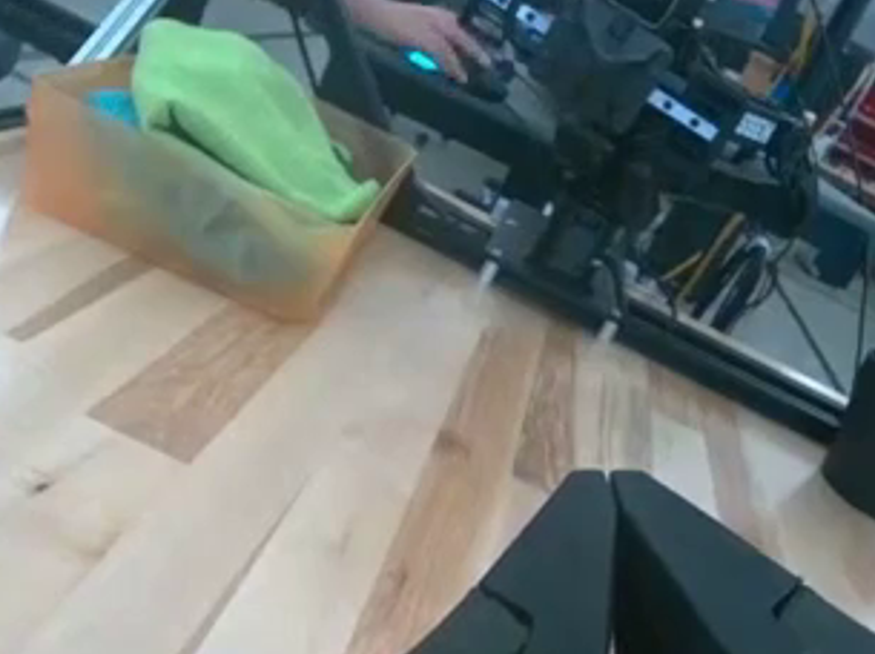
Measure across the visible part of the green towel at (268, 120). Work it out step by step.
Real size ≈ 14.3 cm
Edges: (137, 53), (341, 158)
Size in the image = sqrt((341 - 137)^2 + (158 - 53)^2) = 229 px
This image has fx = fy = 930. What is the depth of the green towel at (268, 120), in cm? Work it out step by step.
Depth = focal length * real size / size in the image = 930 * 14.3 / 229 = 58.1 cm
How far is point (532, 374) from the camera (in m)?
0.62
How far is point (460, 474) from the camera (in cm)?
46.4
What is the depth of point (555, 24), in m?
0.58
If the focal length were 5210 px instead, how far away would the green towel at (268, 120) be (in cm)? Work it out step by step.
Depth = focal length * real size / size in the image = 5210 * 14.3 / 229 = 325.3 cm
